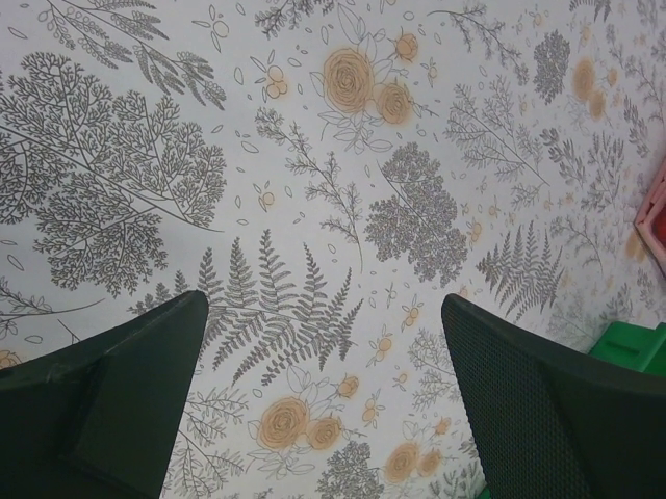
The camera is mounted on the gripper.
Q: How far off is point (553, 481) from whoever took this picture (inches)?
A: That's 3.1 inches.
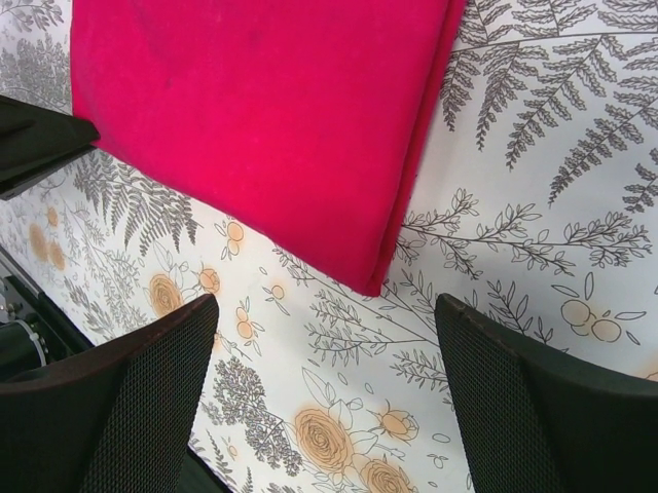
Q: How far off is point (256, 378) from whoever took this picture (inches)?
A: That's 9.8 inches.
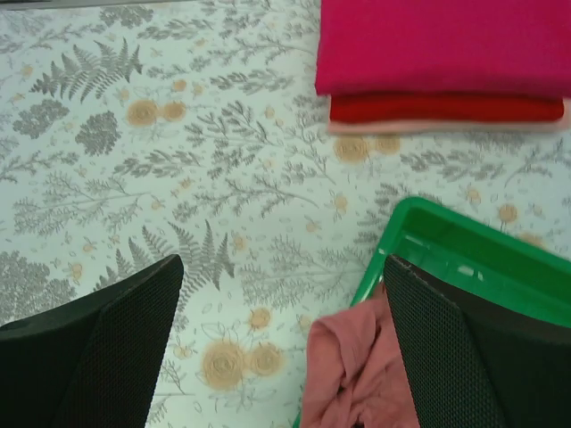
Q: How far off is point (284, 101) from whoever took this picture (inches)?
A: That's 16.6 inches.
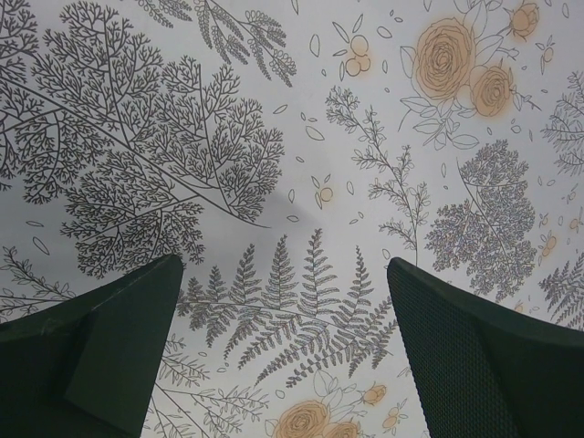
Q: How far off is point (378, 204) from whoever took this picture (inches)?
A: That's 7.9 inches.
